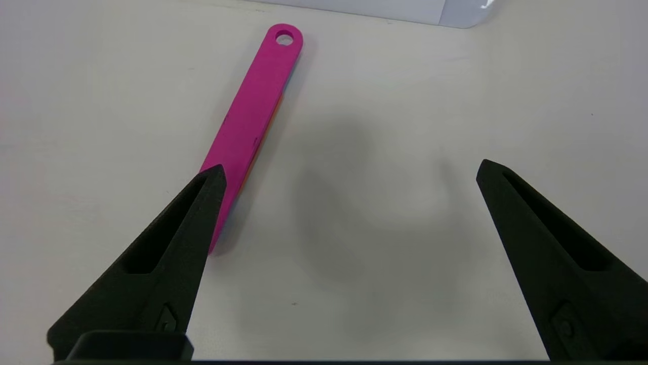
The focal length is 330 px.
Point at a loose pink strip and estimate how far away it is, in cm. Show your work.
Pixel: (252, 121)
Endpoints: (221, 126), (261, 144)
Apparent size = sqrt((261 - 221)^2 + (144 - 126)^2) = 44 px
Real size ≈ 2.2 cm
Depth = focal length * real size / apparent size = 330 * 2.2 / 44 = 16.5 cm
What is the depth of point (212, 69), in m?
0.186
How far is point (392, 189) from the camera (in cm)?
17.4
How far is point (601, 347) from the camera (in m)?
0.069
